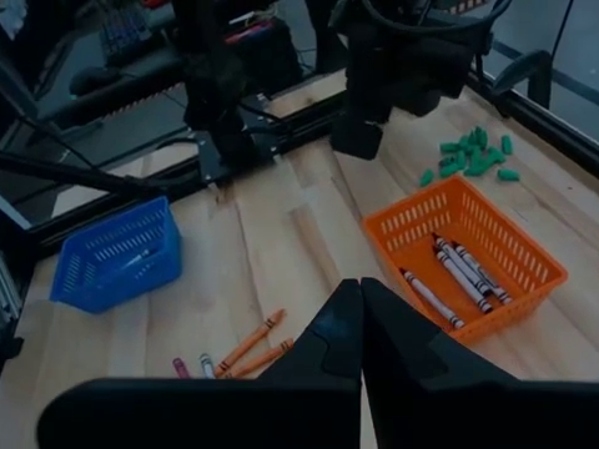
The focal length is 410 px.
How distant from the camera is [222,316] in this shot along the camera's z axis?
45.4 cm

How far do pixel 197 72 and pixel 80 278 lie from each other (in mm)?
307

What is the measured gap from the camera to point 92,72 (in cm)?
93.0

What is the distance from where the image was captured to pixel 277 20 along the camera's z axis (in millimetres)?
2489

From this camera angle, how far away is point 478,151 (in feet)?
1.609

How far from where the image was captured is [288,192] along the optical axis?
1.860 ft

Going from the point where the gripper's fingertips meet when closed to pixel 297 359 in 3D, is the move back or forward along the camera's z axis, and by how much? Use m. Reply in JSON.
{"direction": "back", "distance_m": 0.045}

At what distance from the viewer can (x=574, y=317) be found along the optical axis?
1.084 ft

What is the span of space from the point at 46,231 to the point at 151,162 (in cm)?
20.3

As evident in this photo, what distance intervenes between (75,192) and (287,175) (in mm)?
425

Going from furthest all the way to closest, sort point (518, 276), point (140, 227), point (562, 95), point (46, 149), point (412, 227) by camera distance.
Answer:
point (46, 149)
point (562, 95)
point (140, 227)
point (412, 227)
point (518, 276)

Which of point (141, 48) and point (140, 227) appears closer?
point (140, 227)

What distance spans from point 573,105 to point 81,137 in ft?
10.403

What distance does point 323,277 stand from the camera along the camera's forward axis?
1.462ft

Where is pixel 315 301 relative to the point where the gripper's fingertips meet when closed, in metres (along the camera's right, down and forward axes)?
(0.002, 0.062, 0.320)

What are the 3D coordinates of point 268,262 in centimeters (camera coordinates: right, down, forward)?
(-3.6, 4.6, 48.9)

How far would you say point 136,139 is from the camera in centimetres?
279.7

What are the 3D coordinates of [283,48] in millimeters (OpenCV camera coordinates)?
(-92, -1064, 2457)

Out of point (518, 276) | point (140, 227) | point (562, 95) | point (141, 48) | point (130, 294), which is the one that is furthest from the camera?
point (562, 95)

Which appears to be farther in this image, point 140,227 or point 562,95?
point 562,95

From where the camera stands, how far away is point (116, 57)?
0.979 meters

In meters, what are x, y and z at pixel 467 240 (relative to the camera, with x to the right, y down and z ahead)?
(0.174, 0.016, 0.414)

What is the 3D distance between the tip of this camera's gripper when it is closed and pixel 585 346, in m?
0.306

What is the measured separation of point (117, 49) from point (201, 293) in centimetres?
79.5

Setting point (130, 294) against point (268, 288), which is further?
point (130, 294)

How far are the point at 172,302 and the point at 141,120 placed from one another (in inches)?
110.78

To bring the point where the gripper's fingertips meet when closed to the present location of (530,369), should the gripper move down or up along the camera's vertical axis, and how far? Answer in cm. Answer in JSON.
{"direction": "down", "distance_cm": 9.7}
